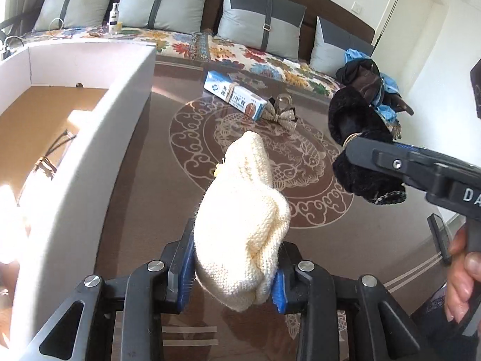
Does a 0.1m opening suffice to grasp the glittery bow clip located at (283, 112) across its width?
yes

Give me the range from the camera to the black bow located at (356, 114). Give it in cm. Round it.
15cm

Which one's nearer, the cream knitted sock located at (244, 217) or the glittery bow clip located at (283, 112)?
the cream knitted sock

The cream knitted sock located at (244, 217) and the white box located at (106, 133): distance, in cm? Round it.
15cm

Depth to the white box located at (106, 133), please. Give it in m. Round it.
0.17m

